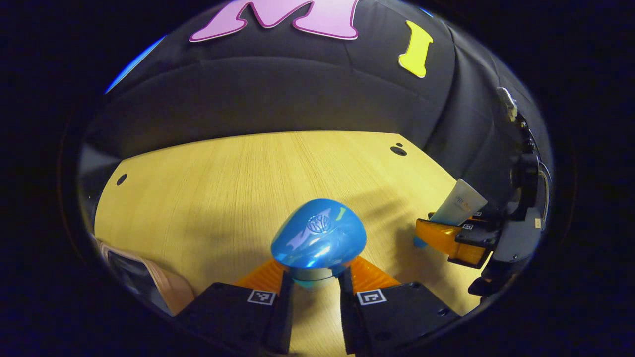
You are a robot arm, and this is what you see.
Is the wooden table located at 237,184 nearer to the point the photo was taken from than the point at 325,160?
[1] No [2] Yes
[2] Yes
